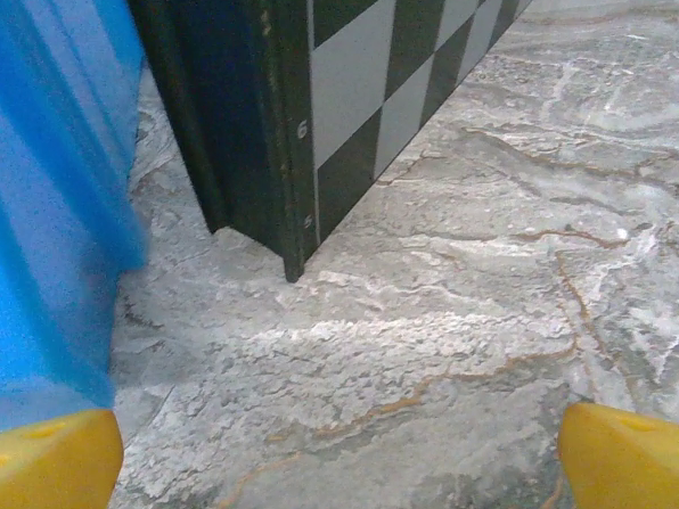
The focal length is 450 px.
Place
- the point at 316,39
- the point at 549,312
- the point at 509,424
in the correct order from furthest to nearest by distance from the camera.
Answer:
the point at 549,312
the point at 509,424
the point at 316,39

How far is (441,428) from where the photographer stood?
0.14 metres

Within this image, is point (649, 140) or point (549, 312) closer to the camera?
point (549, 312)

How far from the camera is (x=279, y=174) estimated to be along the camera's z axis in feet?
0.41

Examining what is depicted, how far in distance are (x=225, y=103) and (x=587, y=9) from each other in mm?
269

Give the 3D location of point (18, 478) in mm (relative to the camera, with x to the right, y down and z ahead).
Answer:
(-48, 34, 65)

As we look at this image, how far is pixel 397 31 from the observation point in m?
0.14

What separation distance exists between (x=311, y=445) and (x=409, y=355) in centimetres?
4.3

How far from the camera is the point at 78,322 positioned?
0.390ft

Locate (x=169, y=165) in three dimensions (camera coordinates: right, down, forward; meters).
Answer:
(-0.075, -0.039, 0.196)

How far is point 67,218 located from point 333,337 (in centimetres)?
8.7

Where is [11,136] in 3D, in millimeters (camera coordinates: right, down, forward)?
(-67, -24, 90)

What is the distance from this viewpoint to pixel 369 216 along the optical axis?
7.14 inches

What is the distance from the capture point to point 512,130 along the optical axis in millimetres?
213

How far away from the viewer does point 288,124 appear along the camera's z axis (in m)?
0.11

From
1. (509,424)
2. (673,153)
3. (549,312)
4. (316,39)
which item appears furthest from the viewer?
(673,153)

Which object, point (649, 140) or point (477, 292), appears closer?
point (477, 292)

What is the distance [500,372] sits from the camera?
14.5 cm

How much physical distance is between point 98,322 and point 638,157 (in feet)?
0.76

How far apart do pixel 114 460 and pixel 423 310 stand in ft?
0.34

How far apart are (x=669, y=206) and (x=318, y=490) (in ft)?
0.59

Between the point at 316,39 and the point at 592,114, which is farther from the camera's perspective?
the point at 592,114

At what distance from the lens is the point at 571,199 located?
0.19 meters
